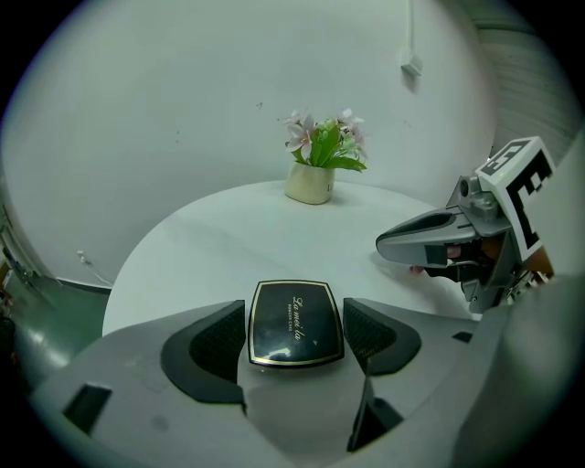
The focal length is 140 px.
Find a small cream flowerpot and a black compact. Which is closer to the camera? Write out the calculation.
Small cream flowerpot: pixel (309, 184), depth ≈ 26.4 cm
Black compact: pixel (295, 324), depth ≈ 9.1 cm
Compare the depths: 9.1 < 26.4
Closer to the camera: black compact
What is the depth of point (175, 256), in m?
0.135
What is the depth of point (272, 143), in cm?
36.7
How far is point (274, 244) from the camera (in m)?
0.177
